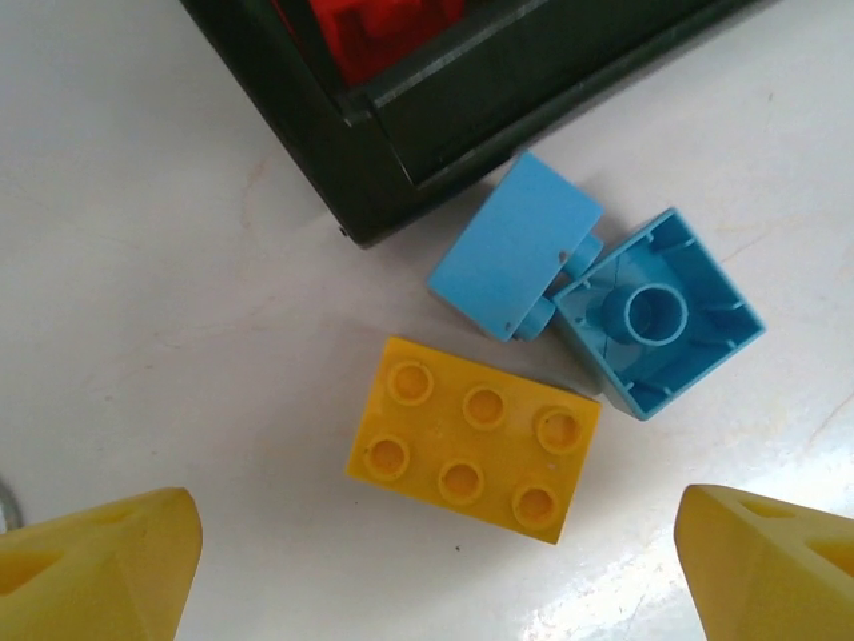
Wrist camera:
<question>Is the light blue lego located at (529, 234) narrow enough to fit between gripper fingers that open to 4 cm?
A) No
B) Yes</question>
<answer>B) Yes</answer>
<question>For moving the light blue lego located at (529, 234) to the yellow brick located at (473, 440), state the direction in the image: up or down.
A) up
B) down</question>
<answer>B) down</answer>
